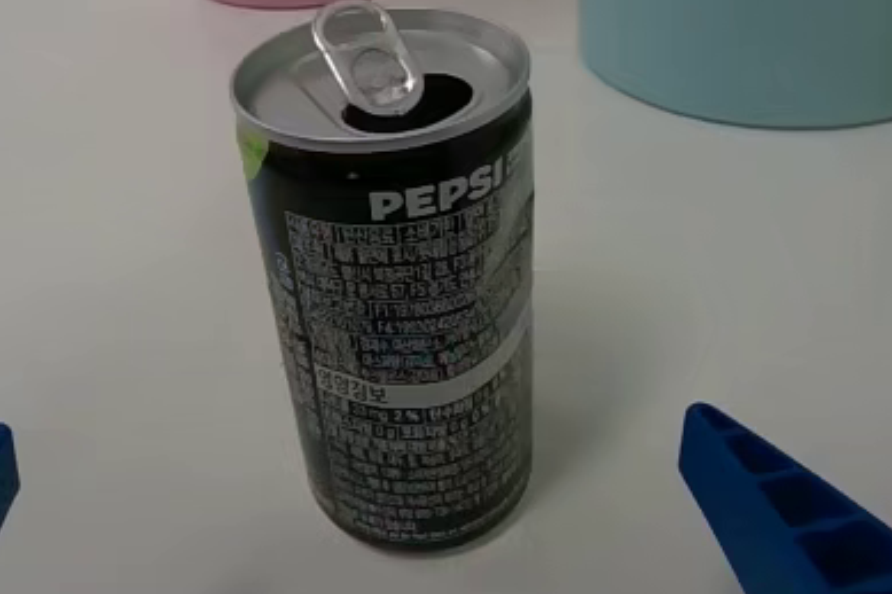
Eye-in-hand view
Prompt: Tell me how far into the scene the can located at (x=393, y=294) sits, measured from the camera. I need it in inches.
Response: 6 inches

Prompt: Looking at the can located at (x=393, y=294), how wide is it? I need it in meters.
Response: 0.05 meters

